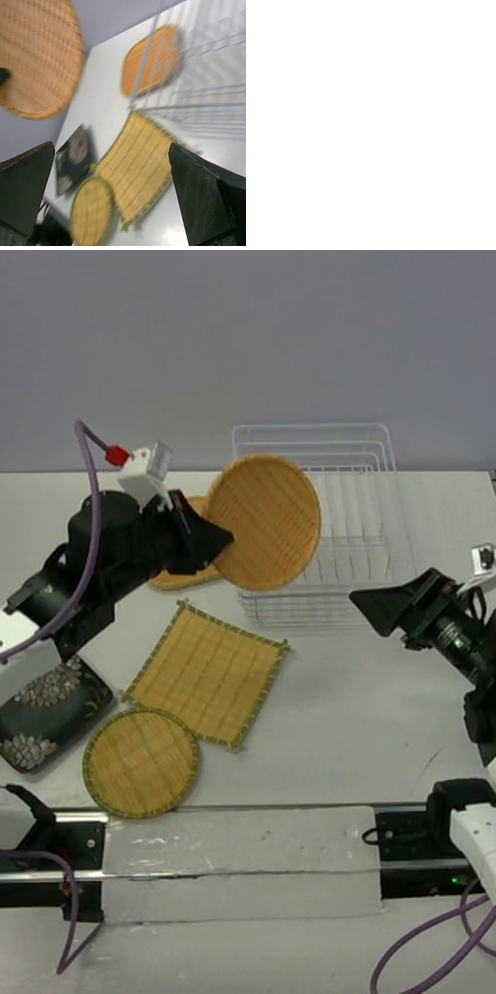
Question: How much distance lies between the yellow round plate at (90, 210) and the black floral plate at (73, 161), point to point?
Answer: approx. 202 mm

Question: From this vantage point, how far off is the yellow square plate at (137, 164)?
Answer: approx. 479 mm

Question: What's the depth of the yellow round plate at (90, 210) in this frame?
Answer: approx. 537 mm

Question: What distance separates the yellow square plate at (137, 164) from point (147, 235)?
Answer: approx. 150 mm

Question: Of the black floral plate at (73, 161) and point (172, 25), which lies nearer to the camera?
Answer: point (172, 25)

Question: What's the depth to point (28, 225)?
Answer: approx. 108 mm

